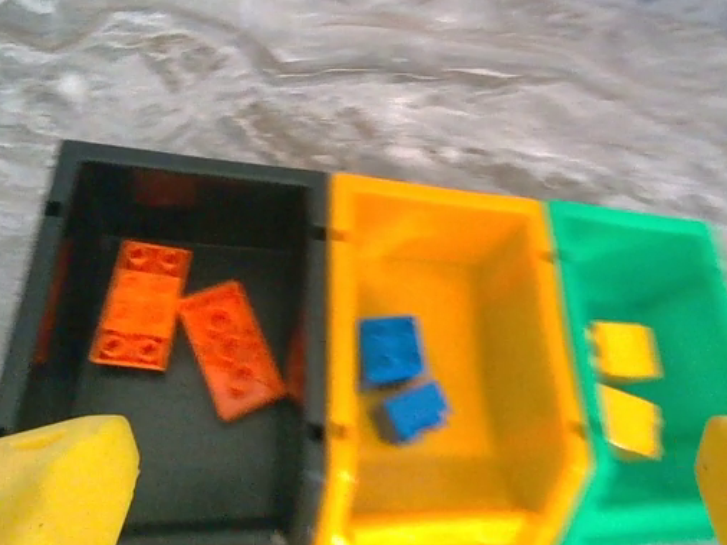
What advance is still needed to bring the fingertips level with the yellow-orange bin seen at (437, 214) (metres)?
0.213m
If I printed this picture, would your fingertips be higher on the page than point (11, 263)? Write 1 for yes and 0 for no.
0
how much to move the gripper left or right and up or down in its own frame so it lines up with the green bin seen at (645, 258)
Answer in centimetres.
15.0cm right, 9.8cm down
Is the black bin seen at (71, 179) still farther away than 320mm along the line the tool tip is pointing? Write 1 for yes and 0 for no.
0
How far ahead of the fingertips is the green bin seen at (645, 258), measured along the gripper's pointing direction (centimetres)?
25.6cm
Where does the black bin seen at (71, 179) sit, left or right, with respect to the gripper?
Left
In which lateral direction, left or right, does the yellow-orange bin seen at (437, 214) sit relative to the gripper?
Right
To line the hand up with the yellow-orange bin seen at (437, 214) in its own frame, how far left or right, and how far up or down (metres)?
0.012m right, 0.050m down
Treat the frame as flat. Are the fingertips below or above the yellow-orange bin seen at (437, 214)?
Below
